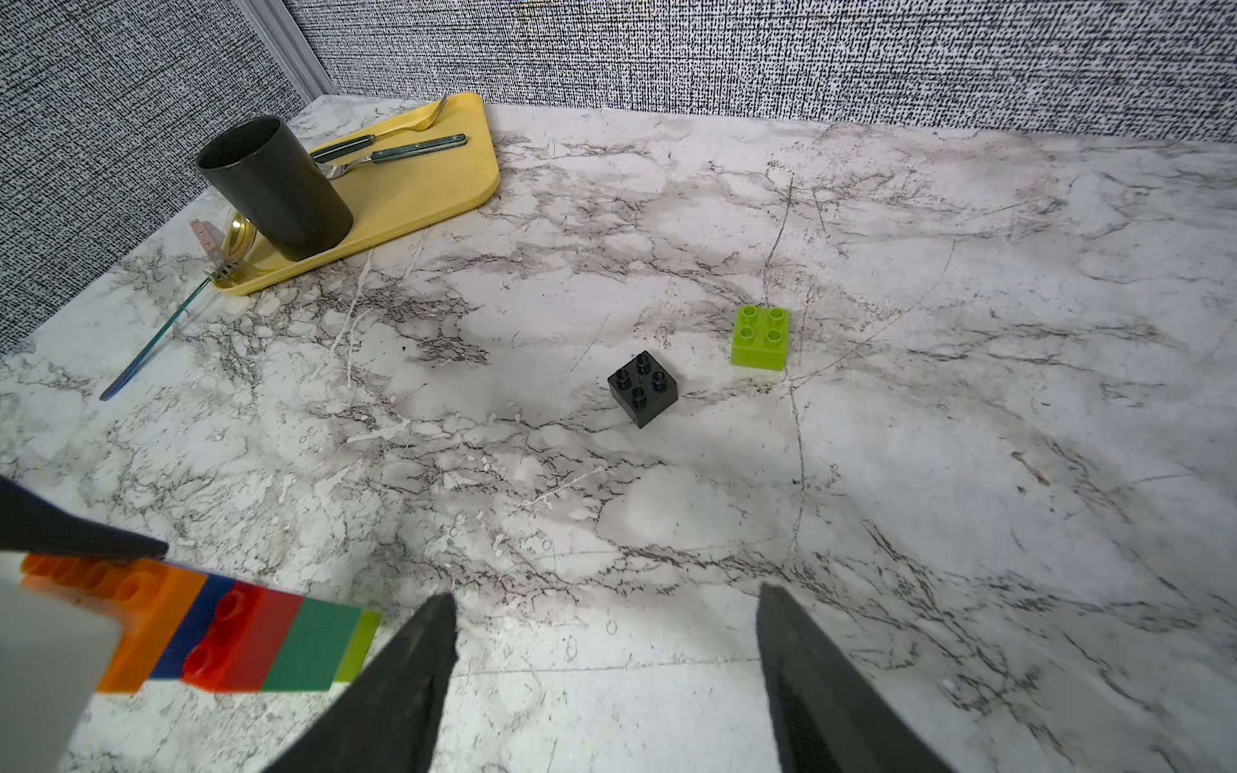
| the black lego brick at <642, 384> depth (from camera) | 27.2 centimeters |
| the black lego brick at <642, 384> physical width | 3.5 centimeters |
